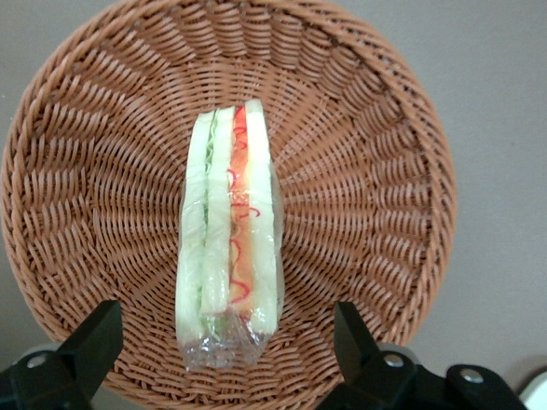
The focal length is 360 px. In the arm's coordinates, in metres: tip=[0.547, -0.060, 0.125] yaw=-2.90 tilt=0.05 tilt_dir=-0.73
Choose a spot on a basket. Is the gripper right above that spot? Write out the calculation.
Basket: pixel (358, 197)
Going straight down, the gripper lands at: (231, 306)
Gap right in the image ≈ 0.085 m
Gap up in the image ≈ 0.034 m
Image right, in the arm's axes = (cos(yaw), sin(yaw)) = (cos(-2.90), sin(-2.90)) = (-0.971, -0.239)
Image up, in the arm's axes = (-sin(yaw), cos(yaw)) = (0.239, -0.971)
Move = gap right × image right + gap up × image up = 0.085 × (-0.971, -0.239) + 0.034 × (0.239, -0.971) = (-0.074, -0.053) m
Goal = tip + move = (0.547, -0.060) + (-0.074, -0.053) = (0.473, -0.113) m
Length of the move = √((-0.074)² + (-0.053)²) = 0.091 m
Lined up (within 0.02 m)? 0.091 ≥ 0.02, so no
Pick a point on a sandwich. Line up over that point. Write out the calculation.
Sandwich: pixel (229, 233)
Going straight down, the gripper lands at: (231, 306)
Gap right in the image ≈ -0.002 m
Gap up in the image ≈ 0.028 m
Image right, in the arm's axes = (cos(yaw), sin(yaw)) = (cos(-2.90), sin(-2.90)) = (-0.971, -0.239)
Image up, in the arm's axes = (-sin(yaw), cos(yaw)) = (0.239, -0.971)
Move = gap right × image right + gap up × image up = -0.002 × (-0.971, -0.239) + 0.028 × (0.239, -0.971) = (0.009, -0.027) m
Goal = tip + move = (0.547, -0.060) + (0.009, -0.027) = (0.556, -0.087) m
Length of the move = √(0.009² + (-0.027)²) = 0.028 m
Lined up to begin with (within 0.02 m)? 0.028 ≥ 0.02, so no
